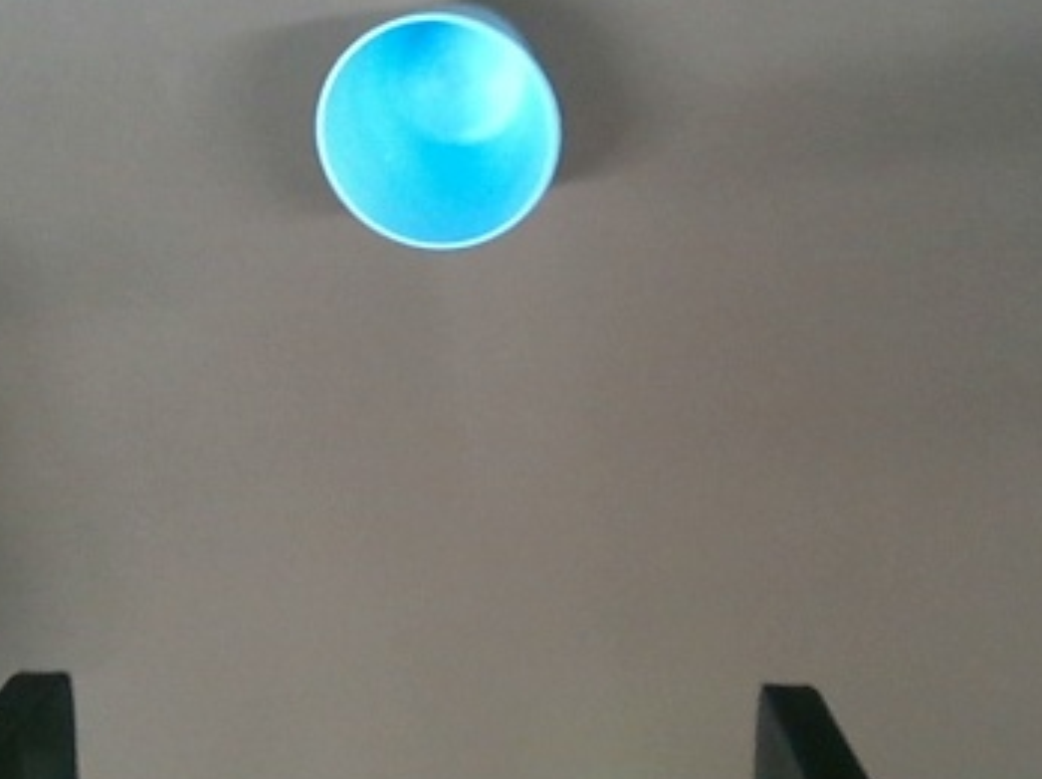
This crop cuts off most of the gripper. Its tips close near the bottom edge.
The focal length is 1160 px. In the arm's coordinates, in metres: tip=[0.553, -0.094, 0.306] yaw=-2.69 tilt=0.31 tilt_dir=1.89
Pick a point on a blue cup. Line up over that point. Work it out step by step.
Blue cup: at (437, 114)
Spot straight below the gripper: (489, 210)
Offset right in the image ≈ -0.022 m
Offset up in the image ≈ 0.019 m
Image right, in the arm's axes = (cos(yaw), sin(yaw)) = (cos(-2.69), sin(-2.69)) = (-0.900, -0.436)
Image up, in the arm's axes = (-sin(yaw), cos(yaw)) = (0.436, -0.900)
Move = offset right × image right + offset up × image up = -0.022 × (-0.900, -0.436) + 0.019 × (0.436, -0.900) = (0.028, -0.008) m
New position = tip + move = (0.553, -0.094) + (0.028, -0.008) = (0.581, -0.102) m
Length of the move = √(0.028² + (-0.008)²) = 0.029 m
Lined up already (within 0.02 m)? 0.029 ≥ 0.02, so no
